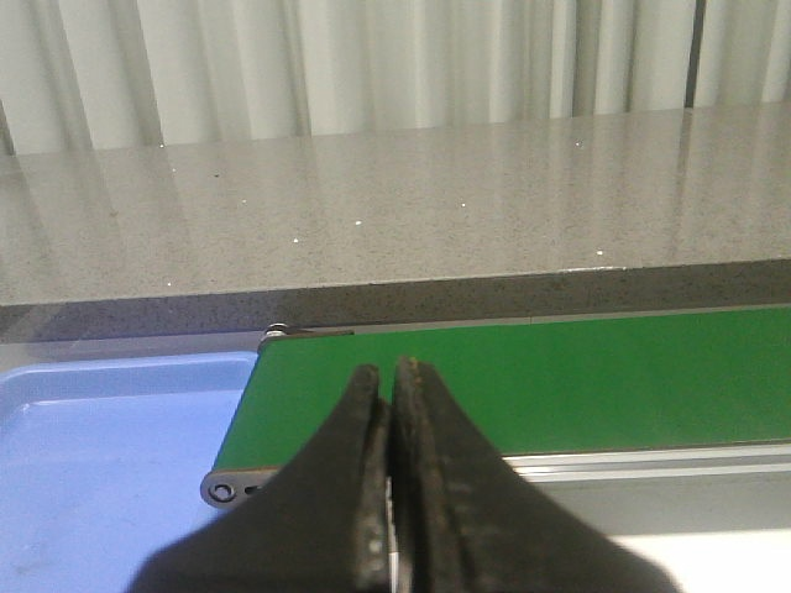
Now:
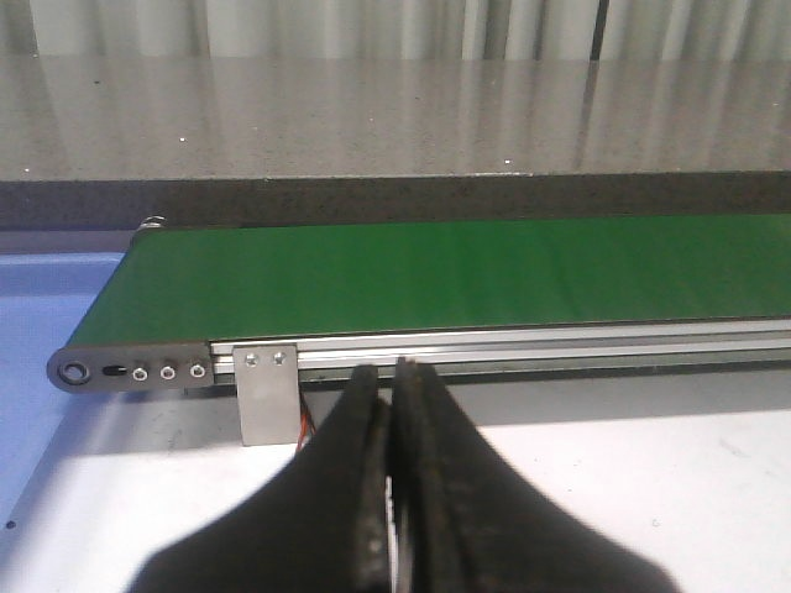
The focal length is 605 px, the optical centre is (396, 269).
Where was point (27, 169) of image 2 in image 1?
[169, 283]
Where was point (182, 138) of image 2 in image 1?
[295, 240]
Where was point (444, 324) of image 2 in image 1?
[545, 445]
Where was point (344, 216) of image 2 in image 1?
[443, 313]
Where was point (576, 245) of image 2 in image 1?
[674, 348]
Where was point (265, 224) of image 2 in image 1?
[371, 323]
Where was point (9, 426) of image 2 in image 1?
[165, 528]
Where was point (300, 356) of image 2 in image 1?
hidden
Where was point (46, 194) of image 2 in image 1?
[186, 306]
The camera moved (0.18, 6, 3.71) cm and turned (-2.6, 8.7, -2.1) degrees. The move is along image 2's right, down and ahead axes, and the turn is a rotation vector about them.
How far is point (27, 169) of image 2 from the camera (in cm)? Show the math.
In image 1: (169, 283)
Lens distortion: small
With the camera's turn undone = (169, 283) rotated by (2.6, -8.7, 2.1) degrees = (57, 245)
Parallax in y = 245 − 169 = 76 px
Pixels from centre = 245 − 269 = -24 px
Depth = (focal length × move down − pixels from centre × move ahead) / parallax = (605 × 6 − (-24) × 3.71) / 76 = (3630 − (-89.04)) / 76 = 3719.04 / 76 = 48.9 cm
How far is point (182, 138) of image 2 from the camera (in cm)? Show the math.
In image 1: (295, 240)
Lens distortion: small
With the camera's turn undone = (295, 240) rotated by (2.6, -8.7, 2.1) degrees = (199, 205)
Parallax in y = 205 − 138 = 67 px
Pixels from centre = 205 − 269 = -64 px
Depth = (focal length × move down − pixels from centre × move ahead) / parallax = (605 × 6 − (-64) × 3.71) / 67 = (3630 − (-237.44)) / 67 = 3867.44 / 67 = 57.7 cm
